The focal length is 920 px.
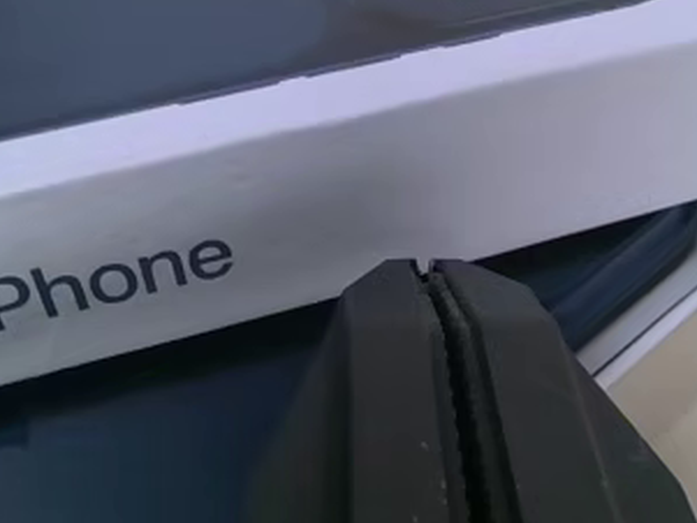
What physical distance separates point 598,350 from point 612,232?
0.015 metres

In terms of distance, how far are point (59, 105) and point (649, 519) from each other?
0.070 m

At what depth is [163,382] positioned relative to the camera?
0.106 m

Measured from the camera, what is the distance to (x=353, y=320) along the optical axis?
0.078 m

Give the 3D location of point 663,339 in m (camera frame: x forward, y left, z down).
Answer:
(0.120, -0.041, 0.010)

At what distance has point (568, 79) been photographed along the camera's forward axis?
10.2cm

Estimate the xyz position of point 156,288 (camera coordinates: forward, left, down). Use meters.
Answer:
(0.099, 0.021, 0.003)

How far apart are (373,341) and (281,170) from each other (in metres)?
0.028

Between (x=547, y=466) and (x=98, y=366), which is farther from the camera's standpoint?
(x=98, y=366)

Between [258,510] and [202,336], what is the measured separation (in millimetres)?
48

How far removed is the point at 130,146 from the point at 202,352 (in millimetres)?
29

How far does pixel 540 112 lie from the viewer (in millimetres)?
103

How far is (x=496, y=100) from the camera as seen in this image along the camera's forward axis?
100 millimetres

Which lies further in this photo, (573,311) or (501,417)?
(573,311)

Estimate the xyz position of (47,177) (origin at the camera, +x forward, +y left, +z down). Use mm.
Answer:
(89, 30, -8)

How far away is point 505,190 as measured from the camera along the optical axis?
0.107 meters

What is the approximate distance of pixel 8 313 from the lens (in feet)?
0.317

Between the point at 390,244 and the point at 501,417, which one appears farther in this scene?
the point at 390,244

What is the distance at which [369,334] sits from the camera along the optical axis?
75mm

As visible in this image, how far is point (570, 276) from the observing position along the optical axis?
0.114 meters

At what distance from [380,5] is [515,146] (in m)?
0.024
